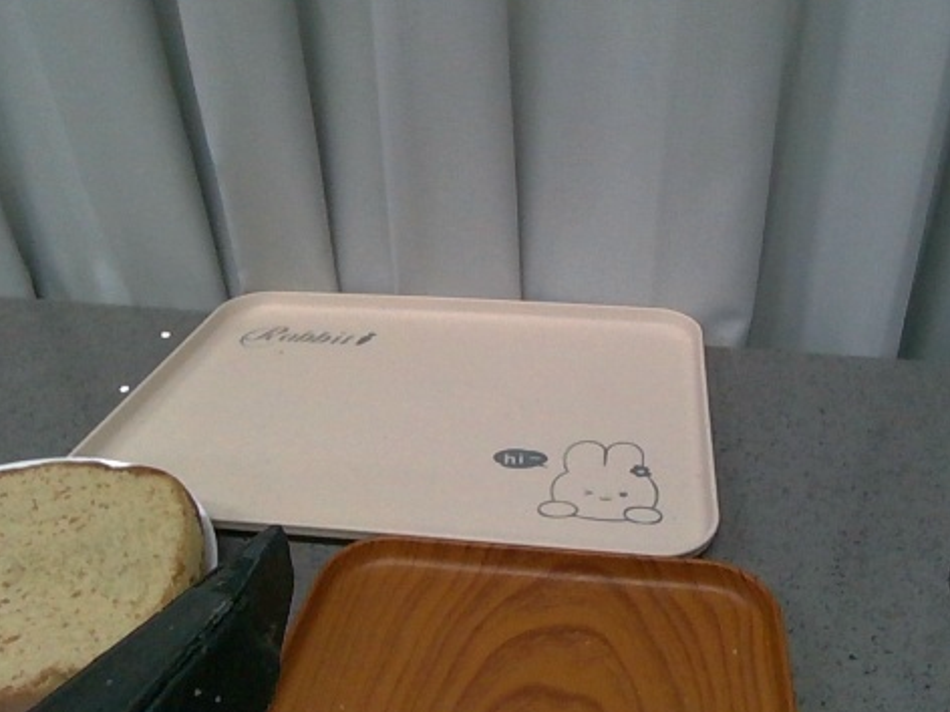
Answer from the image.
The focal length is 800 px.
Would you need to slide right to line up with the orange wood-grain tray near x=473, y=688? No.
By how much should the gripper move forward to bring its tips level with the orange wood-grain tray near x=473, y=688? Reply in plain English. Moving straight along its axis, the tool tip reaches the level of the orange wood-grain tray near x=473, y=688 after 16 centimetres.
